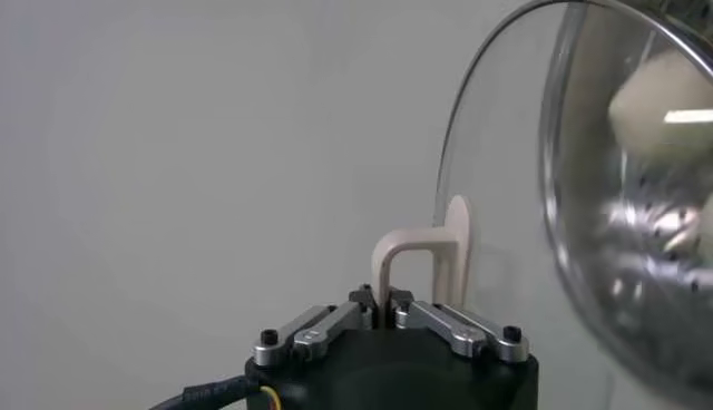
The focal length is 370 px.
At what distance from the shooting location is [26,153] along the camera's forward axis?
0.58 meters

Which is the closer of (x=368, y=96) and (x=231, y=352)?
(x=368, y=96)

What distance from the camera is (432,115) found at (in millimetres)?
499

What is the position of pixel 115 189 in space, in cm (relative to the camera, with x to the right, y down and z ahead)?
(-37.8, -3.3, 57.1)

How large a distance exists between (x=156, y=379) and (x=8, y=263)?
31.5 centimetres

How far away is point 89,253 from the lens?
59.3cm

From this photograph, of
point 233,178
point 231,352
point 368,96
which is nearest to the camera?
point 368,96

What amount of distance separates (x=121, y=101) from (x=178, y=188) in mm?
153

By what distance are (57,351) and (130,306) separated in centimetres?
16.7

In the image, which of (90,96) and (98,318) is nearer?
(90,96)

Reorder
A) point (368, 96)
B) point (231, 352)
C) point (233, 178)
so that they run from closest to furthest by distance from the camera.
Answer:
point (368, 96), point (233, 178), point (231, 352)

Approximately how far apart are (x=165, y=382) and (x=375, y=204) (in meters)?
0.47

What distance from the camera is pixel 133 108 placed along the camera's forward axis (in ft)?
1.79

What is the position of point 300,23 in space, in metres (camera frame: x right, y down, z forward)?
(-0.077, -0.255, 0.500)

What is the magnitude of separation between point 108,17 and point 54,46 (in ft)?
0.33

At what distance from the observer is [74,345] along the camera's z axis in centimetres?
62.3

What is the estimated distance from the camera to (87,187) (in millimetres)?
574

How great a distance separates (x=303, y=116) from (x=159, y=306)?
0.39 metres

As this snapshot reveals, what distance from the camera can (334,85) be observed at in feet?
1.66

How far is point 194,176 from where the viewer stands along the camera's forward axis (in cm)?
55.4

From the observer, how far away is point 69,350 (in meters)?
0.62

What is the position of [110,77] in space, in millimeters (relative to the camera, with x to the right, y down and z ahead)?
(-365, -198, 541)

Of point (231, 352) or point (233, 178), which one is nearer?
point (233, 178)
